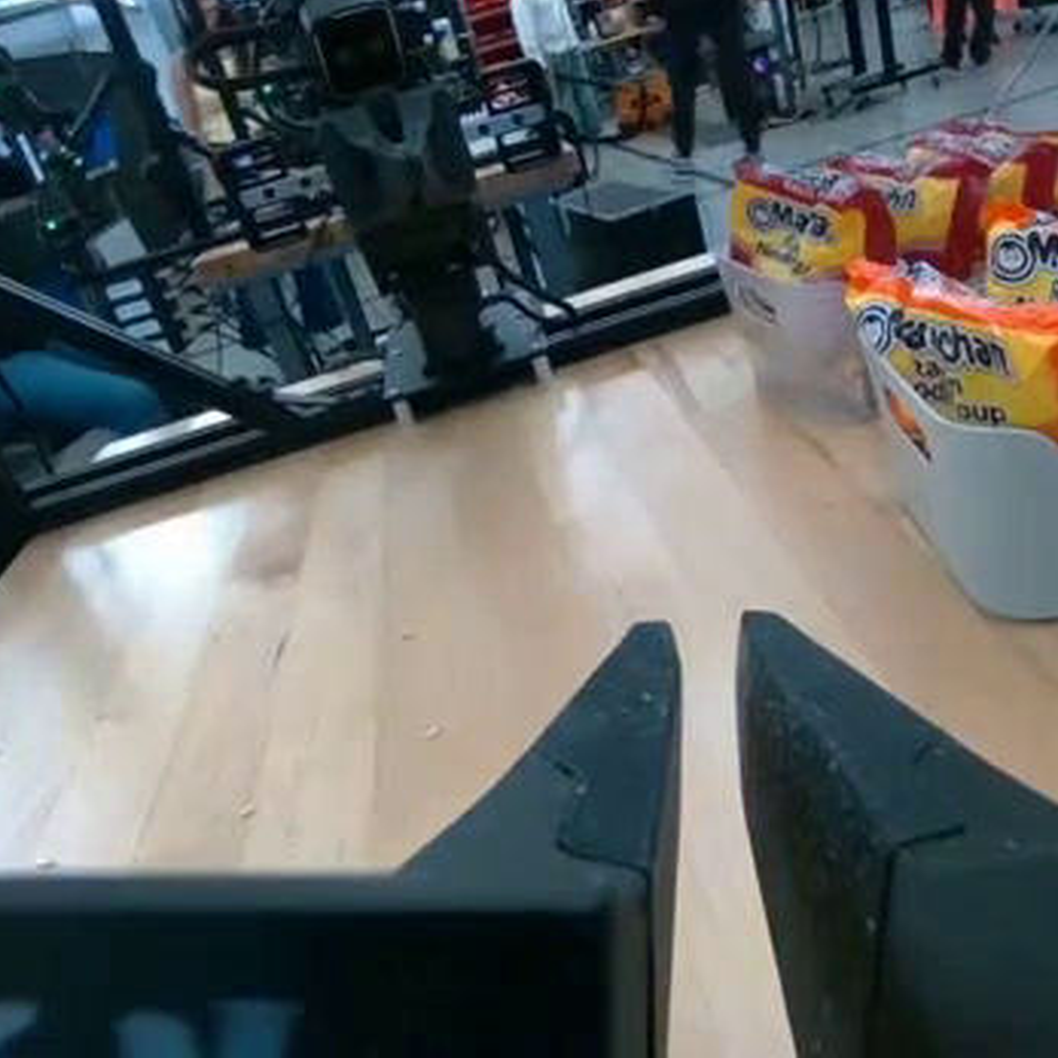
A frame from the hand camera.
- Tell me if the orange pack at 812,221 is wider than 12 centimetres.
[A] Yes
[B] No
- [B] No
- Which lies at the greater depth: the orange pack at 812,221 or the orange Maruchan packet at 1001,367?
[A] the orange pack
[B] the orange Maruchan packet
- [A] the orange pack
